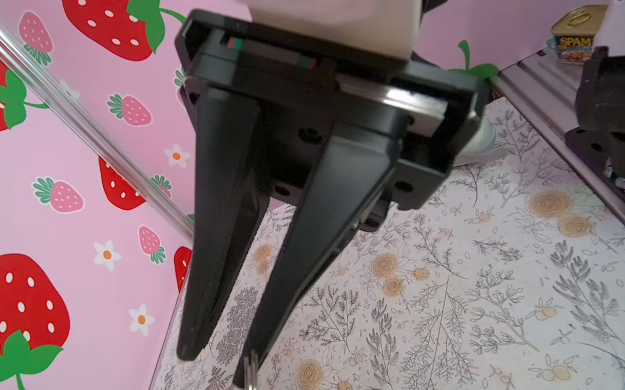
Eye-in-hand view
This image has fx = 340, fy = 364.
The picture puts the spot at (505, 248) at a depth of 0.451 meters.
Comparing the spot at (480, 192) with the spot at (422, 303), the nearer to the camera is the spot at (422, 303).
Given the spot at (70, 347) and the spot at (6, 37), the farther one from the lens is the spot at (6, 37).
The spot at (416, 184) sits 0.133 meters from the camera.
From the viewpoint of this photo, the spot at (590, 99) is 0.376 meters away.
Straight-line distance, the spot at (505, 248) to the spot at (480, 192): 0.097 meters.
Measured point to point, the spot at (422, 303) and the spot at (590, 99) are 0.253 meters apart.
